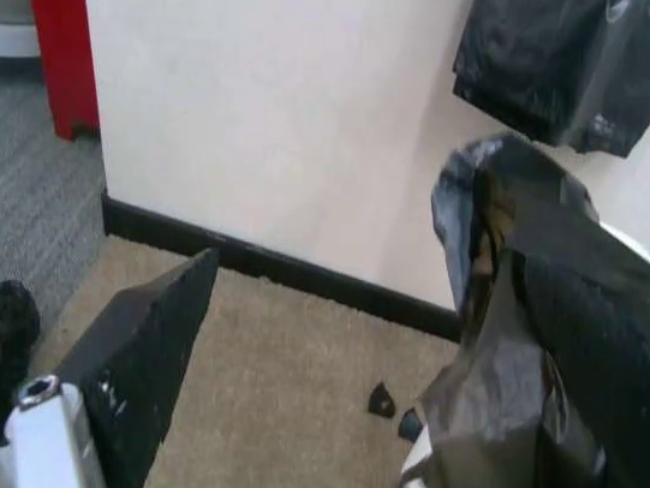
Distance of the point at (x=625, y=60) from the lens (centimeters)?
I'd say 40.7 centimeters.
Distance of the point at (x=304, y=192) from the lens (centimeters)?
I'd say 60.1 centimeters.
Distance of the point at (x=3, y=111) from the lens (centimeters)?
I'd say 77.0 centimeters.
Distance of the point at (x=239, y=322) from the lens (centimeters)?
I'd say 62.7 centimeters.
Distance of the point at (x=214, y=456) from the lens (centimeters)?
I'd say 50.0 centimeters.
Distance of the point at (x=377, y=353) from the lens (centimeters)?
I'd say 66.3 centimeters.
